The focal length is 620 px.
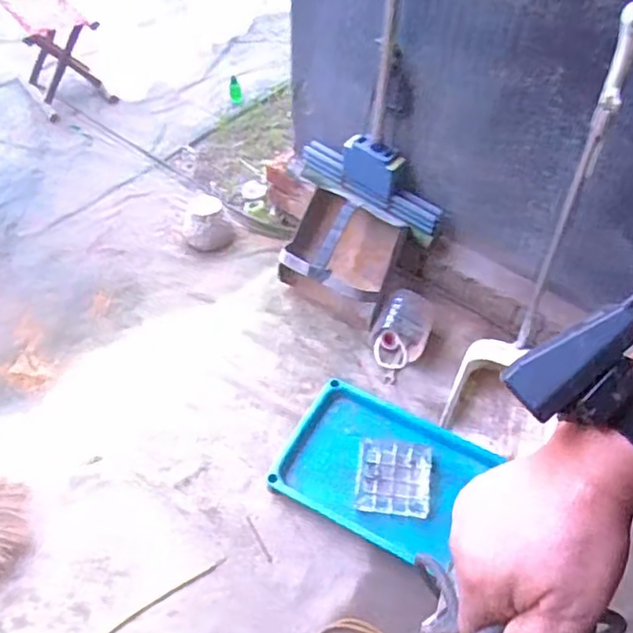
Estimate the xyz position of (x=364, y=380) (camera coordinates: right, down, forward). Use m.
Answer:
(0.109, 0.144, 1.372)

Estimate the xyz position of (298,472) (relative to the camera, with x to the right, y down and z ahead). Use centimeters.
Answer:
(-3.5, 31.3, 123.1)

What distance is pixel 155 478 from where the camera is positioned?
4.082 feet

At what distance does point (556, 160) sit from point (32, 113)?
5.749ft

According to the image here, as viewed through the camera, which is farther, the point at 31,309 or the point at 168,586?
the point at 31,309

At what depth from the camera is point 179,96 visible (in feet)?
7.492

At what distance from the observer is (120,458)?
1266 mm

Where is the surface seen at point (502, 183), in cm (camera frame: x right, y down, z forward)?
(37.8, -26.9, 125.2)

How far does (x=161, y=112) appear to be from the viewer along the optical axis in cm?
222.5

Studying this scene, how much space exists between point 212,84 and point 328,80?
105.2cm

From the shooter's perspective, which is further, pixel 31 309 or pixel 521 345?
pixel 31 309

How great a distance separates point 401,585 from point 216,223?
42.30 inches

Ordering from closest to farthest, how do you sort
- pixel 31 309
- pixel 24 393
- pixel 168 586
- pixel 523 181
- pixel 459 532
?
pixel 459 532 → pixel 168 586 → pixel 523 181 → pixel 24 393 → pixel 31 309

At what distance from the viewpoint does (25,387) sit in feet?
4.940

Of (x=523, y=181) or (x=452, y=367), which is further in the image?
(x=452, y=367)

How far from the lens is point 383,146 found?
132.1 cm

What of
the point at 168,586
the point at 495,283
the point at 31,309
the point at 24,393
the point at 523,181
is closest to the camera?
the point at 168,586

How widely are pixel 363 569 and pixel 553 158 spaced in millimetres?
847

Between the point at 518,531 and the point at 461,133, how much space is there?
1.045 m

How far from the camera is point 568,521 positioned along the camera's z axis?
0.956ft

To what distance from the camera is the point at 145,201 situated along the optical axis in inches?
75.66

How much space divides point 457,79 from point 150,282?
38.07 inches

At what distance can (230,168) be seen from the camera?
2027mm
